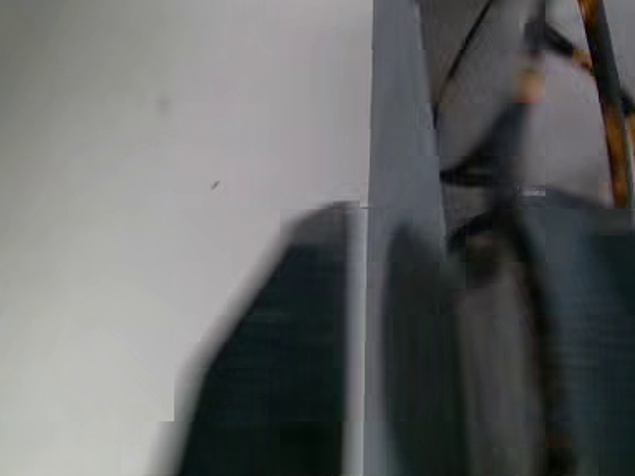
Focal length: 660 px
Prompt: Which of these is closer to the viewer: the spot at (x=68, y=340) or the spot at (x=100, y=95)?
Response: The spot at (x=68, y=340).

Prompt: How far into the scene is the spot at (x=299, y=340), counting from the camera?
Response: About 0.071 metres.

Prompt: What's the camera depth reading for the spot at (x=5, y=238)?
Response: About 0.177 metres.

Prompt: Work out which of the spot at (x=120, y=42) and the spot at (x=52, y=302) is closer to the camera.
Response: The spot at (x=52, y=302).

